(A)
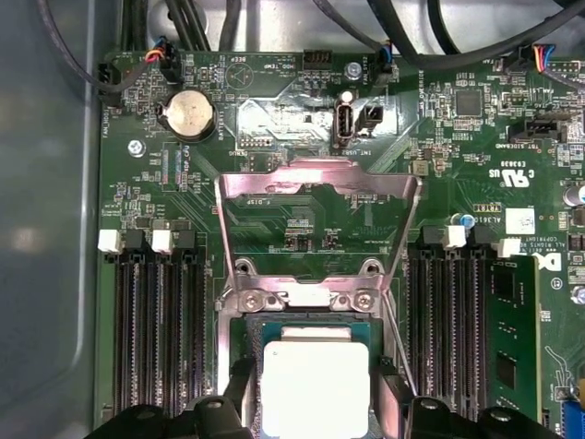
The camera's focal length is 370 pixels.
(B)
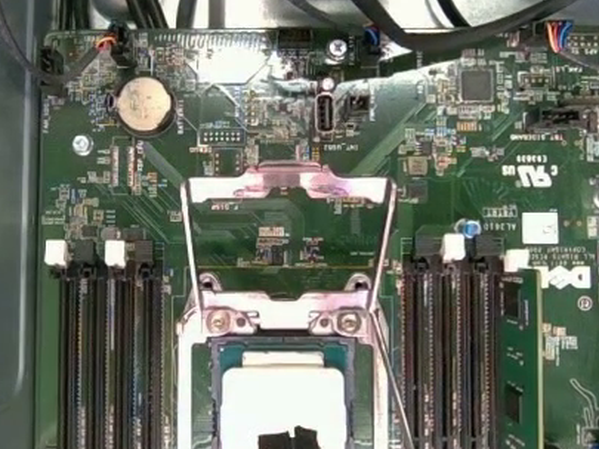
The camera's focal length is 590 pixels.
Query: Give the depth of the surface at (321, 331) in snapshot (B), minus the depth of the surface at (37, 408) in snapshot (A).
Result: 88 mm
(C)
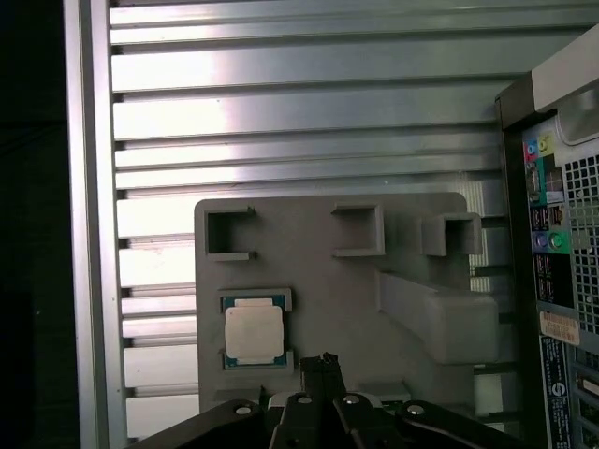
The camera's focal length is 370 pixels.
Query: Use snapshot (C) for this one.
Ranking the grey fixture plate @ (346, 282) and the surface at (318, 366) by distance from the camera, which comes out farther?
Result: the grey fixture plate @ (346, 282)
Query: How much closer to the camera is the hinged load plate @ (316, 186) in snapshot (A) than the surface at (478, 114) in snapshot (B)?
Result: 61 mm
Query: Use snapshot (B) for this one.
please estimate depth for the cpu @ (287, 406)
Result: around 205 mm
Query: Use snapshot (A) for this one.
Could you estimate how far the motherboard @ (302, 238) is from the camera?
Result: around 159 mm
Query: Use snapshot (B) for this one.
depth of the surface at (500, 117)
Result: around 222 mm
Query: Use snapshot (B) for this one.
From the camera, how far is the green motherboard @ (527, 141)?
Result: around 223 mm
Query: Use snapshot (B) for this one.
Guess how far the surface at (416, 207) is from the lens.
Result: around 219 mm
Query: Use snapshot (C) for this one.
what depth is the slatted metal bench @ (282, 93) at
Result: around 305 mm
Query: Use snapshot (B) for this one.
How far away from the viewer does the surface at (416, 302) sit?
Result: around 215 mm
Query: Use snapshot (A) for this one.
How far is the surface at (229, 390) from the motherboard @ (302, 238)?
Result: around 67 mm
